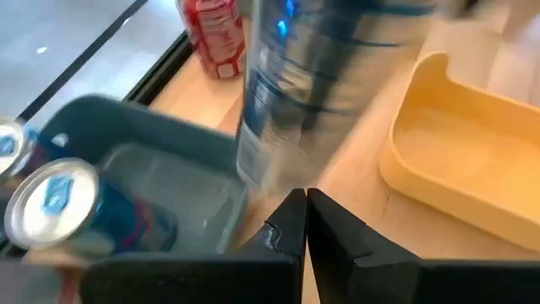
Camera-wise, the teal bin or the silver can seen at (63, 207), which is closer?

The silver can.

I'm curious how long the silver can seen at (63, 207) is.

13.2 centimetres.

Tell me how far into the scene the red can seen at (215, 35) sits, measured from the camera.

29.9 centimetres.

